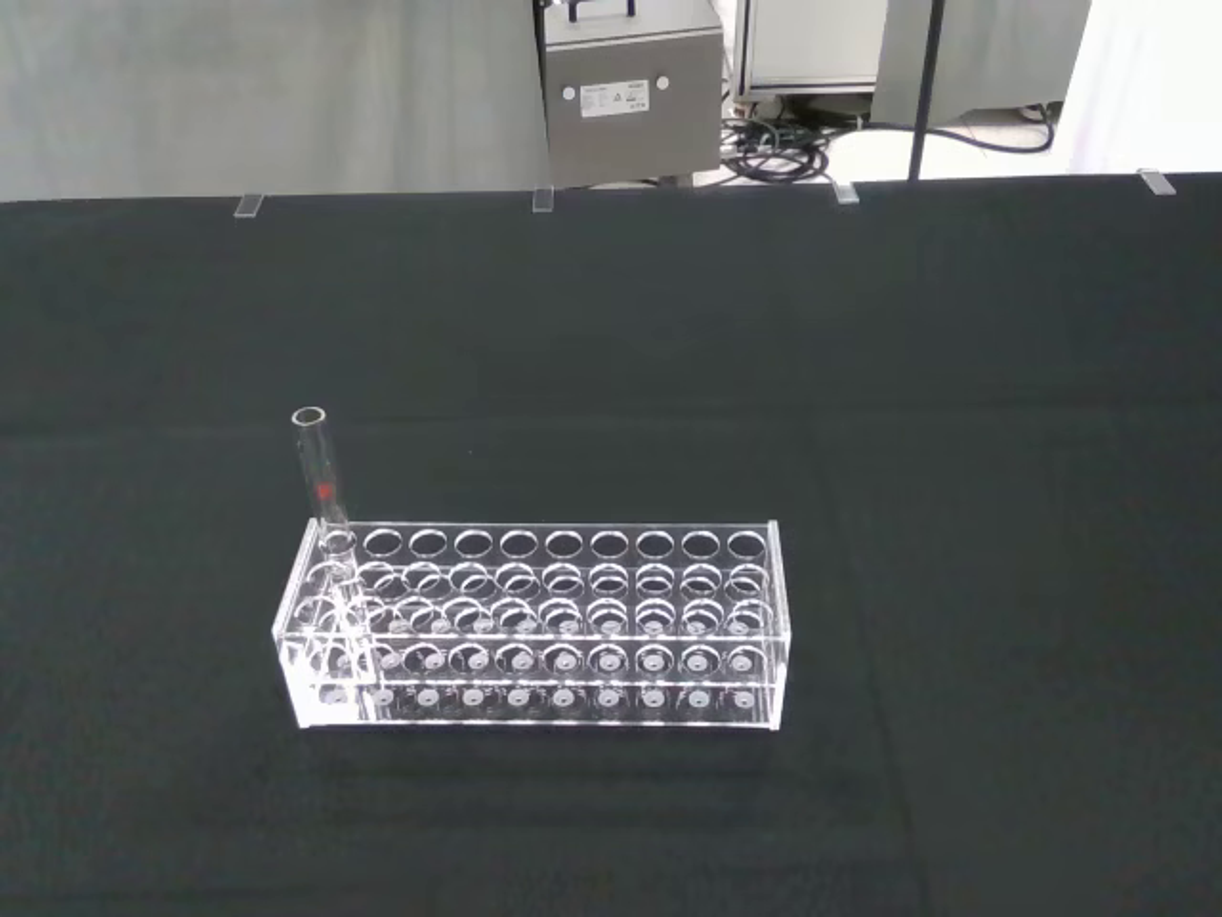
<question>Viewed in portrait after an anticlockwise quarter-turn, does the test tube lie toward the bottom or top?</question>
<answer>Bottom.</answer>
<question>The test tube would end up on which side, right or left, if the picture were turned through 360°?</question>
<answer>Left.</answer>
